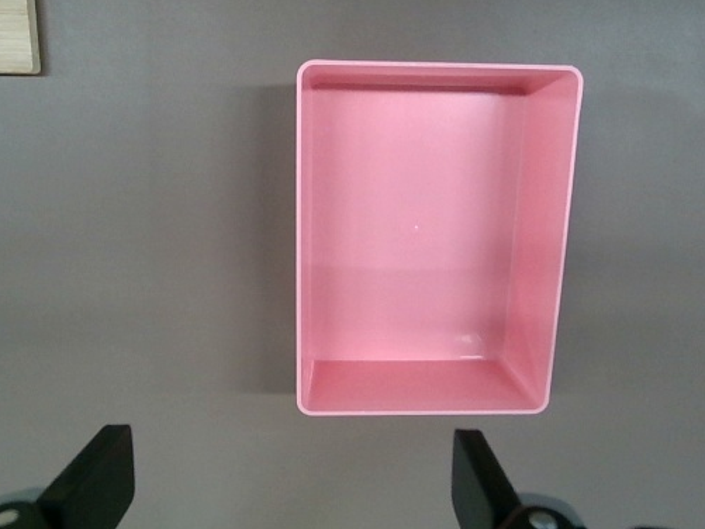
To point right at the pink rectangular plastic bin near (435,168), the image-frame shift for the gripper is up.
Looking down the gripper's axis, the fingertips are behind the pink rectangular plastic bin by 0.415 m.
